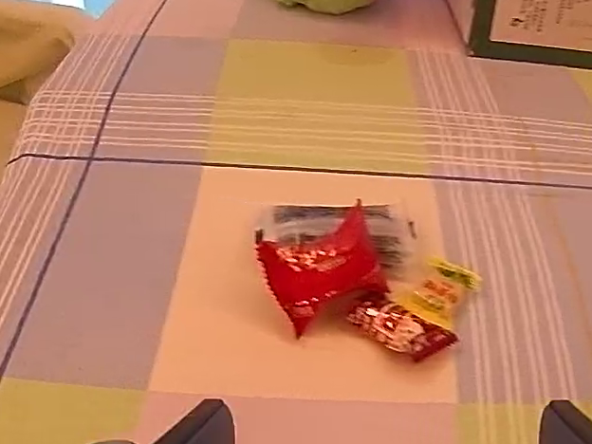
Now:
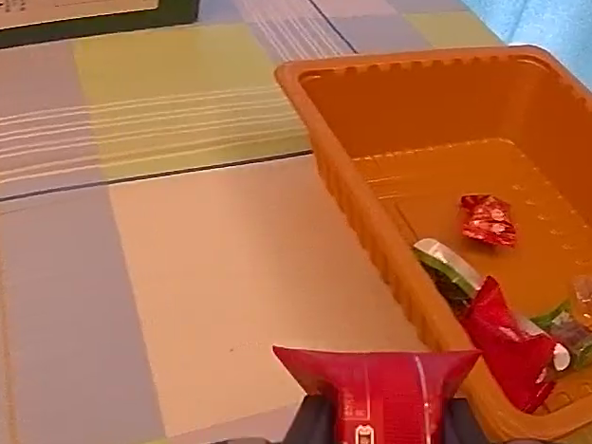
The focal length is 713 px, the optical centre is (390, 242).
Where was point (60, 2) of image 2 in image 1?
[570, 32]
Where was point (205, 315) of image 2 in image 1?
out of view
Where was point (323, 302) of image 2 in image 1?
out of view
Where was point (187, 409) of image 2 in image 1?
out of view
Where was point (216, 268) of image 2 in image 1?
out of view
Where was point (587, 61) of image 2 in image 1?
out of view
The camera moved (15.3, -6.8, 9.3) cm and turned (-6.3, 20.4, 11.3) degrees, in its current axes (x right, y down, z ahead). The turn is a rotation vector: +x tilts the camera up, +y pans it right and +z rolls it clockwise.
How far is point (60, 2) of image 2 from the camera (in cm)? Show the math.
Same point in image 1: (570, 32)
Lens distortion: too large to triangulate
Depth ≈ 47.5 cm
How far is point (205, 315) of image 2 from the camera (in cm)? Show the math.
Same point in image 1: out of view, so can't triangulate
Depth ≈ 35.4 cm
